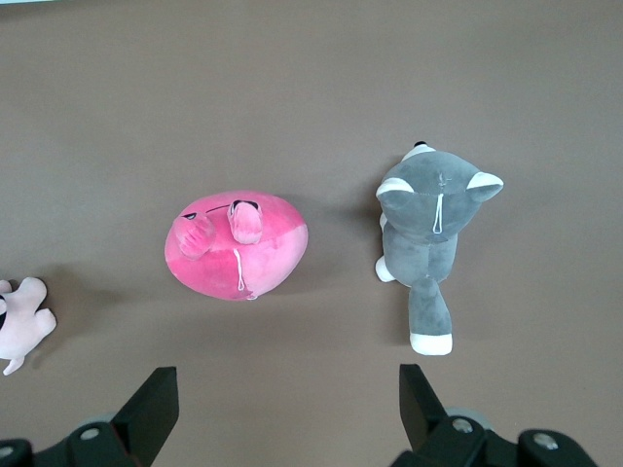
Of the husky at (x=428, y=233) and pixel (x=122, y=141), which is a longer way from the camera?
pixel (x=122, y=141)

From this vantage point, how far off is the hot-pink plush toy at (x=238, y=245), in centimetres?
~43.1 centimetres

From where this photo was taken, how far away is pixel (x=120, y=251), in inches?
~23.5 inches

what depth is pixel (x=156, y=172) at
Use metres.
~0.587 metres

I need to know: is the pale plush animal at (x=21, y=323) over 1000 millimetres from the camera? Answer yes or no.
no

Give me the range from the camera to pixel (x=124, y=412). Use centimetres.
~11.5 centimetres

